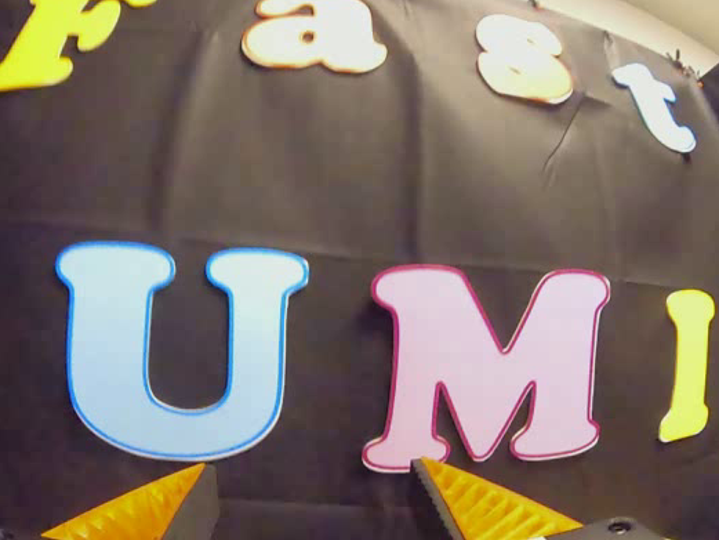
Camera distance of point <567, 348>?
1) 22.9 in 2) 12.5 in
1)
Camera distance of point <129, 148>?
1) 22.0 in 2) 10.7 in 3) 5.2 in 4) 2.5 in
1)
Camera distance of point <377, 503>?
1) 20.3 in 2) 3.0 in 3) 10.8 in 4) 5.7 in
1)
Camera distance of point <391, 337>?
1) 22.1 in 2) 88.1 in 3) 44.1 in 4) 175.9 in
1)
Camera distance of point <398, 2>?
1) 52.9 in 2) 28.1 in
2)
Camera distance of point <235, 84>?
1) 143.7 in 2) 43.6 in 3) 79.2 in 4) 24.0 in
4)
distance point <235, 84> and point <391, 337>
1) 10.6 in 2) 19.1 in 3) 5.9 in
2)
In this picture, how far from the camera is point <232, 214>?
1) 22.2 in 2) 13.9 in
1)
